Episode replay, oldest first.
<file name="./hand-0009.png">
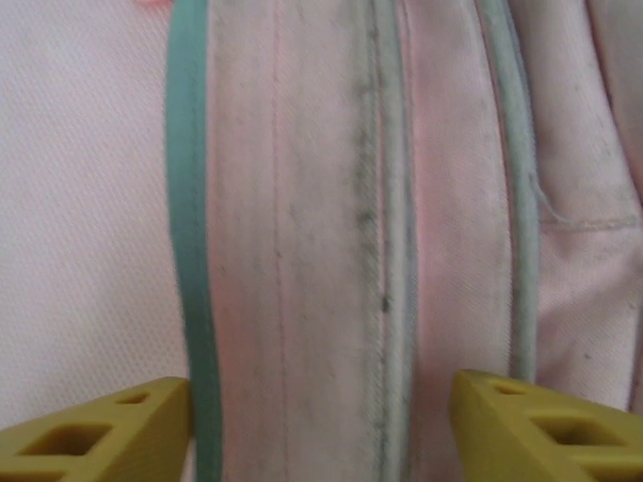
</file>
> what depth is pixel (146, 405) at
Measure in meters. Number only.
0.076
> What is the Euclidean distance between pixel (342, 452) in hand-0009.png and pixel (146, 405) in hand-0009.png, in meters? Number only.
0.047
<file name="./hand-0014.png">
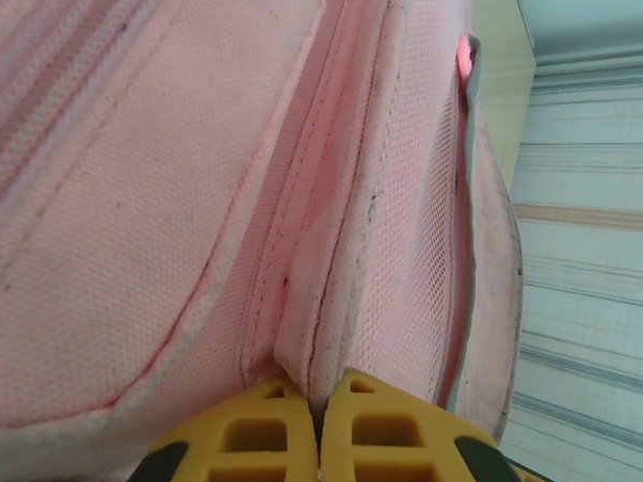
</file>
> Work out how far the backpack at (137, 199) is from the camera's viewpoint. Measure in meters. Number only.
0.071
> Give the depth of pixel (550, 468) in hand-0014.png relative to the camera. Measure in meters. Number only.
0.593
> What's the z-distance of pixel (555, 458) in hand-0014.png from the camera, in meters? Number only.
0.594
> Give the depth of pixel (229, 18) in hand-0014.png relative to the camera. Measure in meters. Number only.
0.080
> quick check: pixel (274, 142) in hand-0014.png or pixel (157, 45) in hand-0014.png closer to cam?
pixel (157, 45) in hand-0014.png
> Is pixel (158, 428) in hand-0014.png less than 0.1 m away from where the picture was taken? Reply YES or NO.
YES
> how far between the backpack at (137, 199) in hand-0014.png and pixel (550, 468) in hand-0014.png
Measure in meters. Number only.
0.713
